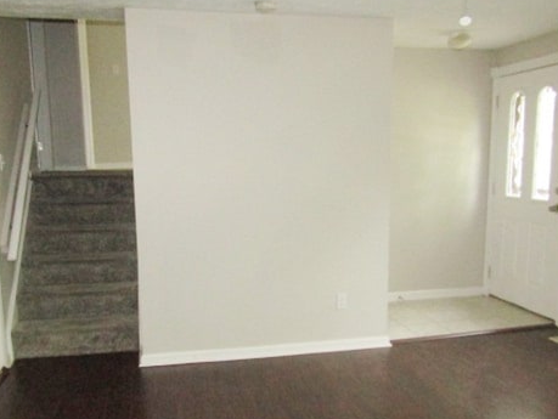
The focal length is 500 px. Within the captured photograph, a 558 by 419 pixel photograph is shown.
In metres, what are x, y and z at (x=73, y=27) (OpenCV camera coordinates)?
(-2.39, -2.11, 5.87)

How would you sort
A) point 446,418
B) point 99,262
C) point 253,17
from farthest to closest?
point 99,262
point 253,17
point 446,418

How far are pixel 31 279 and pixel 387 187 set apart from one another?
284 cm

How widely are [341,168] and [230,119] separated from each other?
0.84 m

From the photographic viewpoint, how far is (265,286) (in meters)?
3.46

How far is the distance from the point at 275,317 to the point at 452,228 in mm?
2281

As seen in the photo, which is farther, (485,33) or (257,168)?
(485,33)

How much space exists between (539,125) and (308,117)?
2.17m

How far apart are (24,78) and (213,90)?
7.57ft

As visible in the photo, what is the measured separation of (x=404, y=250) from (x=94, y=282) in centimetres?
283

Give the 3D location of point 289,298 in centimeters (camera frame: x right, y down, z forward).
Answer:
(8, 63, 351)

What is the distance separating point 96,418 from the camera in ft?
8.66

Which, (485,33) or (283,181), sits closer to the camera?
(283,181)

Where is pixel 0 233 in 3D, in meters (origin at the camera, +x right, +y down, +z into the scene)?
(-1.93, 0.17, 3.38)

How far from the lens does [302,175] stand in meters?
3.47

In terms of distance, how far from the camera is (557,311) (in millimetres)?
4092

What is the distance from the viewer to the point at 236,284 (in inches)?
135

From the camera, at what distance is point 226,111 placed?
3308 mm

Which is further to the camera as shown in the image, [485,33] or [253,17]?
[485,33]

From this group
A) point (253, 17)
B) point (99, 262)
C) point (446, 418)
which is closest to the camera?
point (446, 418)

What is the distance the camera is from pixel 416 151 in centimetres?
472

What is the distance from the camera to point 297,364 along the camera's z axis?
3.36 meters

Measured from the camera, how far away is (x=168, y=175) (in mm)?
3253
